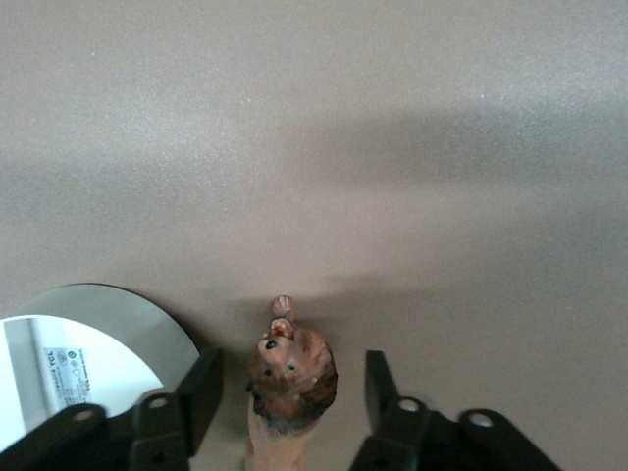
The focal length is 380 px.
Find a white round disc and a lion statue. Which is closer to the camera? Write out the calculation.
White round disc: pixel (88, 343), depth ≈ 16.1 cm
Lion statue: pixel (291, 379), depth ≈ 11.9 cm
Comparison: 11.9 < 16.1
Closer to the camera: lion statue
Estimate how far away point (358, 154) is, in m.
0.171
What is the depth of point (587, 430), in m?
0.198
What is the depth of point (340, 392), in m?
0.199
